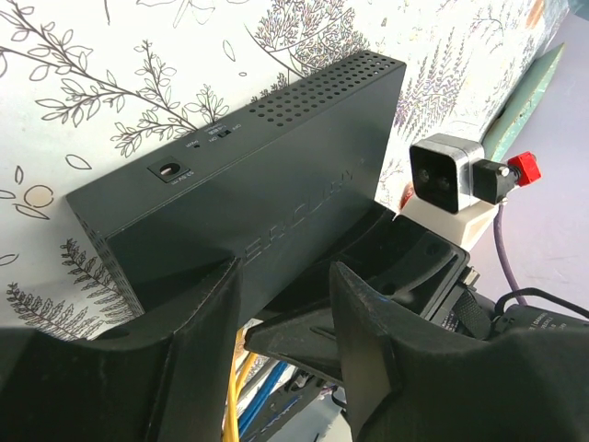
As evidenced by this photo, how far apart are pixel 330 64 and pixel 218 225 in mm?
98

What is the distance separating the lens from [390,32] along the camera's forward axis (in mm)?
200

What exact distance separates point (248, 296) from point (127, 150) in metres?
0.090

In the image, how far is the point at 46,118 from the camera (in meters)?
0.093

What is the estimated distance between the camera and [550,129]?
0.648m

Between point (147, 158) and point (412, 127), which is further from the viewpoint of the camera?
point (412, 127)

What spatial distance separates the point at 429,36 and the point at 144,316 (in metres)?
0.249

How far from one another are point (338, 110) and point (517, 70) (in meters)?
0.506

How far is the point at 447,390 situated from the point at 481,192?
19.6 centimetres

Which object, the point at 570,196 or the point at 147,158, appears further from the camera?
the point at 570,196

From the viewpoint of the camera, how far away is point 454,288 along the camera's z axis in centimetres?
20.4

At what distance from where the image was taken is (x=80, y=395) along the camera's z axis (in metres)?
0.042

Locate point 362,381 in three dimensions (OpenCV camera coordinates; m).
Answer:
(0.017, 0.036, 0.083)

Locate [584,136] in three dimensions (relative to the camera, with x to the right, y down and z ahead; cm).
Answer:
(51.7, -15.2, 61.9)

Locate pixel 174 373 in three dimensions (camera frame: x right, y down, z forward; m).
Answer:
(-0.020, 0.027, 0.064)

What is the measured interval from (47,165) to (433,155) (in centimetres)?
19.7

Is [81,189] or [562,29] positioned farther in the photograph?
[562,29]

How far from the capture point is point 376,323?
81mm

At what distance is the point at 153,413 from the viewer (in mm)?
61

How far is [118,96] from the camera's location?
10.4cm

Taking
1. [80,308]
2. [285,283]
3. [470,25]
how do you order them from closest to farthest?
[80,308] → [285,283] → [470,25]

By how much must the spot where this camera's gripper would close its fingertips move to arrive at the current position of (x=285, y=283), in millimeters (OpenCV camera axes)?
(1, 15, 54)

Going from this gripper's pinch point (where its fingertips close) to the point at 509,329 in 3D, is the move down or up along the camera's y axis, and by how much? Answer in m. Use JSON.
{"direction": "down", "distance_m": 0.049}

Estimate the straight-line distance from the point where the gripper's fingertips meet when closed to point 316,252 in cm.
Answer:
6.9

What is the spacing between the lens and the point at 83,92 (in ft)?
0.317

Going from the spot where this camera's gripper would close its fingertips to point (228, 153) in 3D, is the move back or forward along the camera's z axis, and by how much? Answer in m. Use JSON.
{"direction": "back", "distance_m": 0.025}

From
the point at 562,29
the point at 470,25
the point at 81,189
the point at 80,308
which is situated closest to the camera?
the point at 81,189
